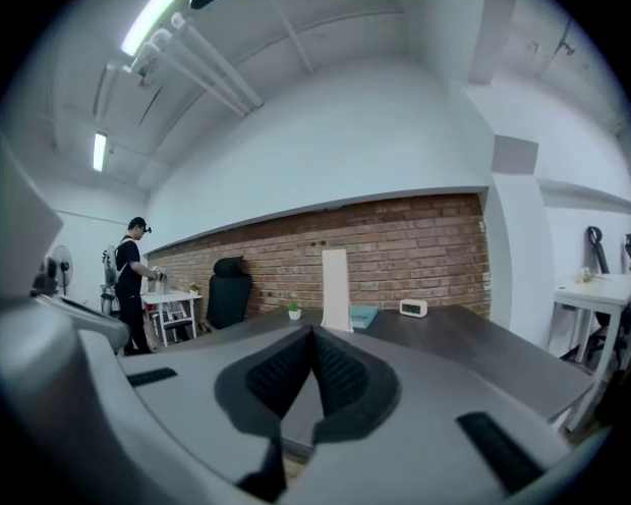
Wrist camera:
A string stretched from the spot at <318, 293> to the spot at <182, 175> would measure 2657 mm.
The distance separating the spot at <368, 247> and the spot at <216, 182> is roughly 1595 mm.
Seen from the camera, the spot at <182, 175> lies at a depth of 1782 mm.
